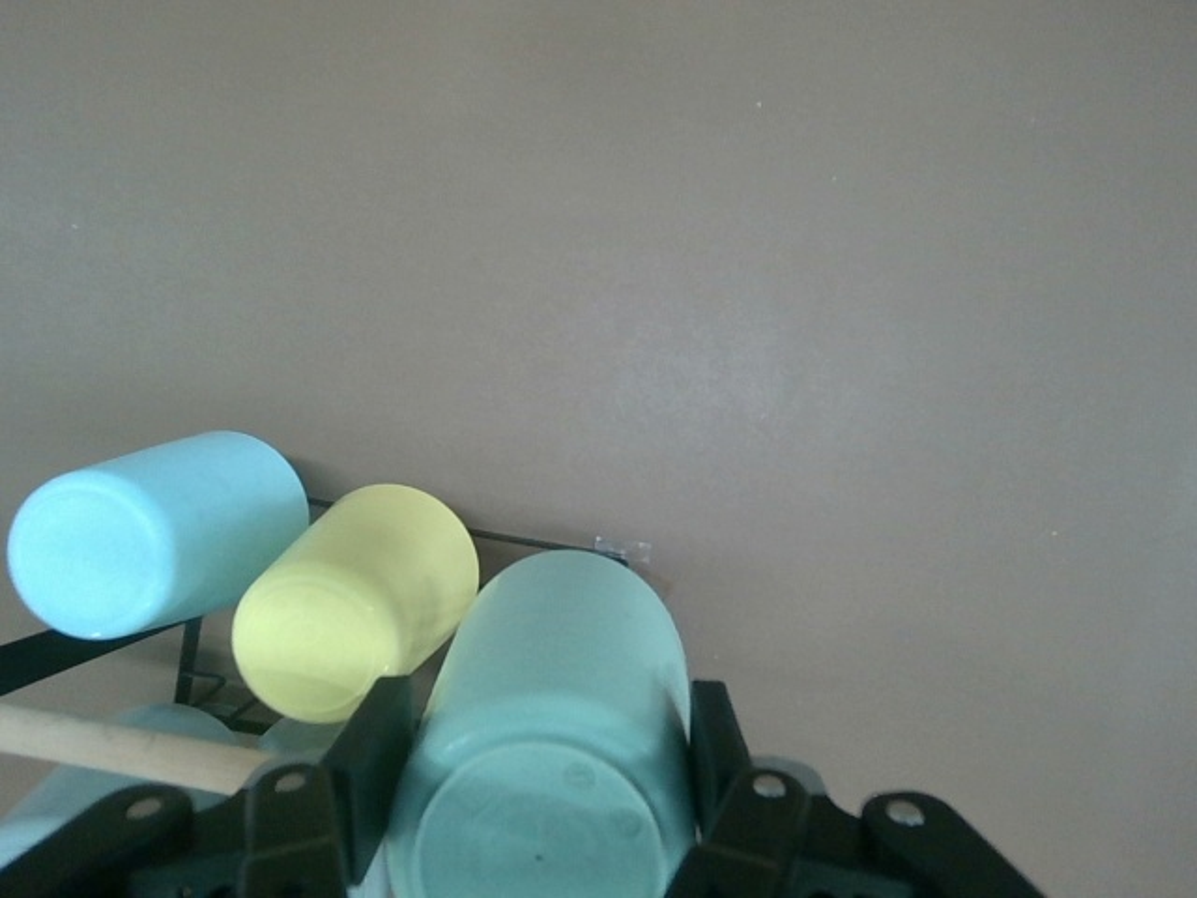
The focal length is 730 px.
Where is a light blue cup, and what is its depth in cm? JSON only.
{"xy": [152, 537], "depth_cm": 23.8}
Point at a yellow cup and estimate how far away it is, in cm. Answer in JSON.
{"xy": [371, 590], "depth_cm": 24.3}
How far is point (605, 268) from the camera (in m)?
0.394
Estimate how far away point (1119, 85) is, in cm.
39.2
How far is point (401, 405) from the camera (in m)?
0.396
